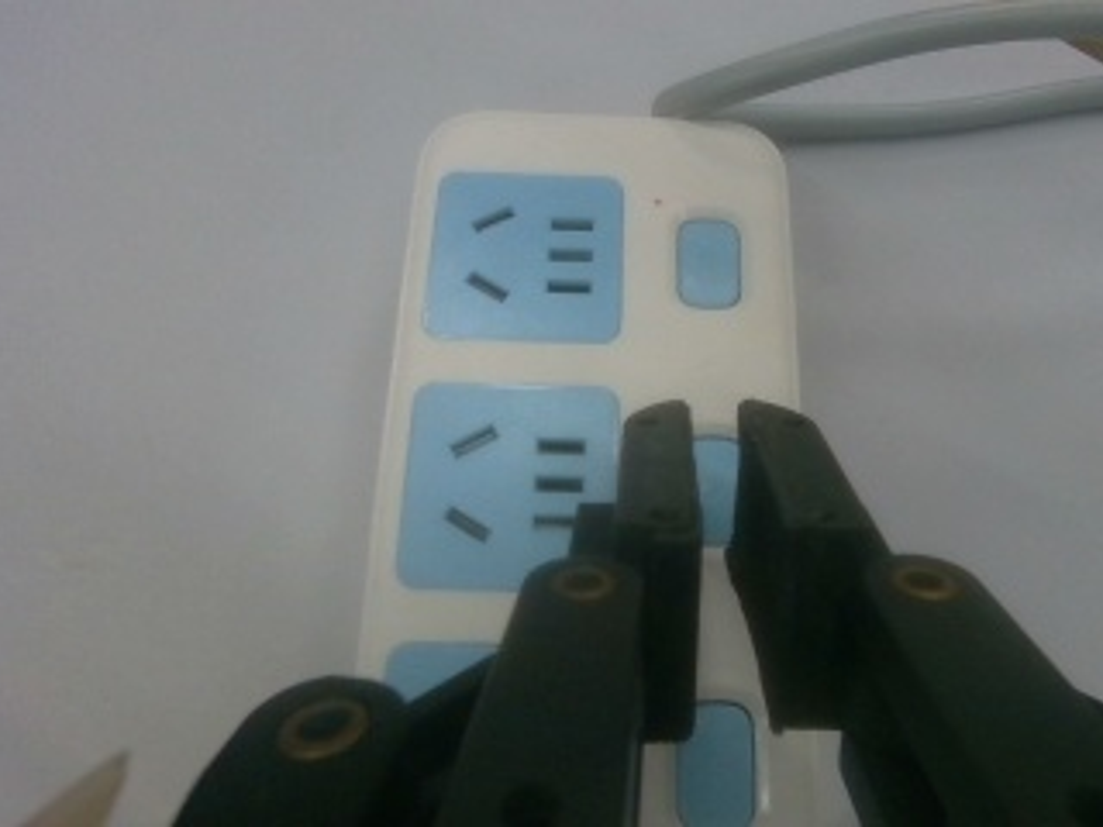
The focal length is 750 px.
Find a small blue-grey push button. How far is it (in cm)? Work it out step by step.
Position in the image: (704, 232)
Edge pixels: (677, 265), (739, 265)
Size in pixels = 739 - 677 = 62 px
True size: about 1.1 cm
Distance from the camera = focal length * true size / size in pixels = 750 * 1.1 / 62 = 13.3 cm
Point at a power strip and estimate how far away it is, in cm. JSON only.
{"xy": [601, 298], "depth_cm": 13.3}
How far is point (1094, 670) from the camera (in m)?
0.146
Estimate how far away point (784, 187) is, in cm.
14.4
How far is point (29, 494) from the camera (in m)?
0.146
